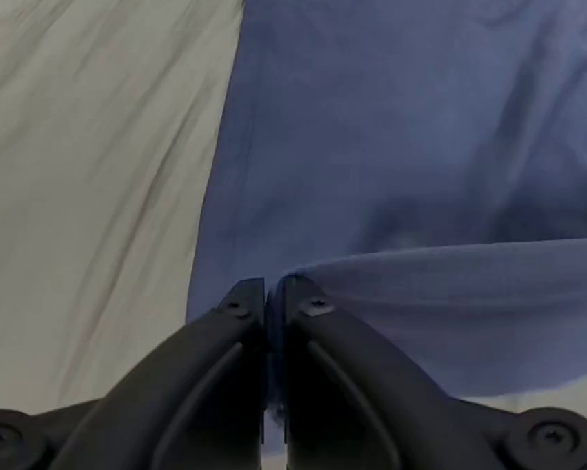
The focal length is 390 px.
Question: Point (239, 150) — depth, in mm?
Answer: 208 millimetres.

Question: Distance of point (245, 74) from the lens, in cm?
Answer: 21.9 centimetres.

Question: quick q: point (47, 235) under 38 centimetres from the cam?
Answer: Yes.

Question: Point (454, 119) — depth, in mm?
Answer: 225 millimetres.

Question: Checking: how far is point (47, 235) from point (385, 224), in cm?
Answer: 18.2 centimetres.

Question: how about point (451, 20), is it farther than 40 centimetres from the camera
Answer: No.

